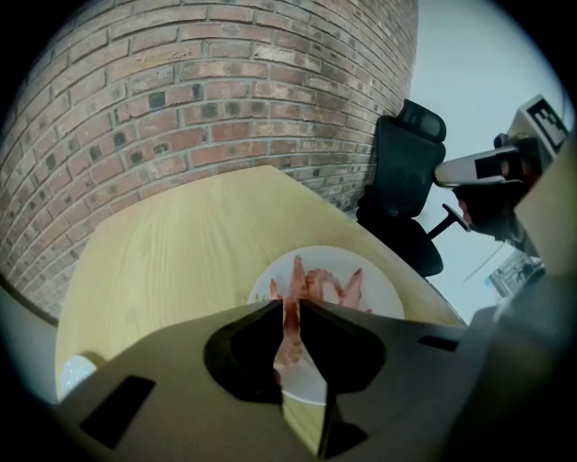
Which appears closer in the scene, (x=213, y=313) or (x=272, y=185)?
(x=213, y=313)

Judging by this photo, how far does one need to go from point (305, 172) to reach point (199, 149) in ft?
1.338

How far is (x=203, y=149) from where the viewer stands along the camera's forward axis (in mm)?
308

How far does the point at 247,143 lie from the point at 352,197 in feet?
2.556

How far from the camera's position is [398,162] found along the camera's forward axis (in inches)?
24.50

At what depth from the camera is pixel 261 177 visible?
35.4cm

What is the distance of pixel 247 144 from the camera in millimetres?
368

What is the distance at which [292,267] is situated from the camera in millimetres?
146

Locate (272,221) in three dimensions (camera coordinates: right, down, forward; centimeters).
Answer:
(-2.9, -1.7, 21.6)

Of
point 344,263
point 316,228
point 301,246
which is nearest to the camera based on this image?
point 344,263

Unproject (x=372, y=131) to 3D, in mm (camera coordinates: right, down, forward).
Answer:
(461, -569, 590)

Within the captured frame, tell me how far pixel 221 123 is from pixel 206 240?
13.22 inches

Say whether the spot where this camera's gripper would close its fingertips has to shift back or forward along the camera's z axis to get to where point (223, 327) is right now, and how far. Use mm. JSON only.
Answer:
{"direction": "back", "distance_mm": 54}

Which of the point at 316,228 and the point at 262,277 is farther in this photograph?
the point at 316,228

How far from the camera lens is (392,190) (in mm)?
710

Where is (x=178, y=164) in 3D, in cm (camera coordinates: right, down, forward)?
(-31.2, -18.9, 29.4)

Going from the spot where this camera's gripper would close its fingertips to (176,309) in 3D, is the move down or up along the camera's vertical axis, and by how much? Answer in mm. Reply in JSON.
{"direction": "down", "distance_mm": 28}

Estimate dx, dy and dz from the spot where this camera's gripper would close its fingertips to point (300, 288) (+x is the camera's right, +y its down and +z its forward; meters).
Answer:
(0.002, 0.002, 0.019)

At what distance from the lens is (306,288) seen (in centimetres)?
13.1

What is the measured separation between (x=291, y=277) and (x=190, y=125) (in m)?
0.430

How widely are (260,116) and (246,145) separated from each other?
0.097 meters

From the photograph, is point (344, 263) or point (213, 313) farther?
point (344, 263)

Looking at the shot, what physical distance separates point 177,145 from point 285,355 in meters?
0.483

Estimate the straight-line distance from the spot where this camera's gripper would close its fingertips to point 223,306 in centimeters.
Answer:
7.9

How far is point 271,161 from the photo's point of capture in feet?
1.476

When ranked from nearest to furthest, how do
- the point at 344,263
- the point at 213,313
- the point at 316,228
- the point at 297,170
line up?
the point at 213,313
the point at 344,263
the point at 316,228
the point at 297,170

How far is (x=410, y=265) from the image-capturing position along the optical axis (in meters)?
0.523
